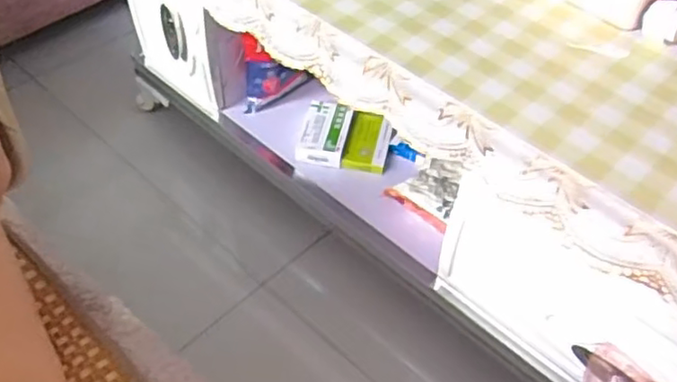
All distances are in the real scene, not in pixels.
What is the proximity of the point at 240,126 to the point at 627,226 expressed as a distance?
0.798m

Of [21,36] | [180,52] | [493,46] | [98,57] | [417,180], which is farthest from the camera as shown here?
[98,57]

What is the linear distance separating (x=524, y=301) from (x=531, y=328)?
41mm

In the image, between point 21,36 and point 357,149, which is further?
point 21,36

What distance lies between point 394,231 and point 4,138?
0.612 meters

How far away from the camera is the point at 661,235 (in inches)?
25.06

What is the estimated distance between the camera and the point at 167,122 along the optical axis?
150.6 centimetres

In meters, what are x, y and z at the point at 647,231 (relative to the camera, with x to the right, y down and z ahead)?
(0.309, 0.040, 0.646)

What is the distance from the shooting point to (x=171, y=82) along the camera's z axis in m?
1.291

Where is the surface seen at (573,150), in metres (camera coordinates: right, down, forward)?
(0.250, -0.043, 0.690)

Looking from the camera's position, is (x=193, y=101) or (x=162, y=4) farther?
(x=193, y=101)

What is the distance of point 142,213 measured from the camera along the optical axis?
2.582 metres

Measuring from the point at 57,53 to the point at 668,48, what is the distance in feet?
4.662

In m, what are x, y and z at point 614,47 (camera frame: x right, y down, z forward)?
(0.349, -0.181, 0.822)

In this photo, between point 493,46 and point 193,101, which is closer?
point 493,46

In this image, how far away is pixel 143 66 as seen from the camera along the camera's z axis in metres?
1.393

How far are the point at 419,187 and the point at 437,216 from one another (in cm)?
5.9

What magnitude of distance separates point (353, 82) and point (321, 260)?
47.6 centimetres

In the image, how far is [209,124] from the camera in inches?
50.87

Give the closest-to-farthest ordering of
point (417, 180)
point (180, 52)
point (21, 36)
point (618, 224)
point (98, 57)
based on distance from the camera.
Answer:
point (618, 224) → point (417, 180) → point (180, 52) → point (21, 36) → point (98, 57)

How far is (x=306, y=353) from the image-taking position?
1275mm

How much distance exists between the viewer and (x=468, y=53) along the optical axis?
80.7 centimetres

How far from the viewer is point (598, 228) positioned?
0.690m
